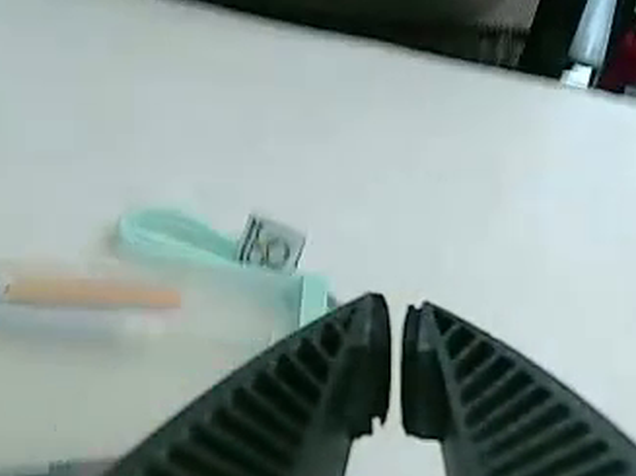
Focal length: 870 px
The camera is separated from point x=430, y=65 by 56 cm.
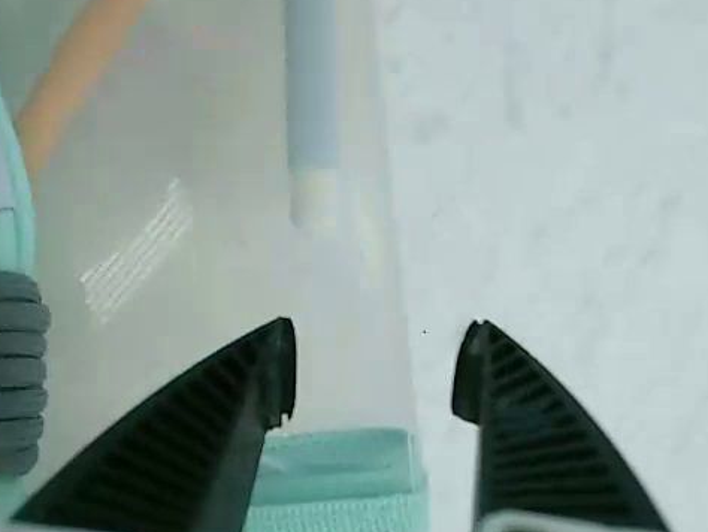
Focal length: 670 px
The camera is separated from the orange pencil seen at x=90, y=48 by 20 cm.
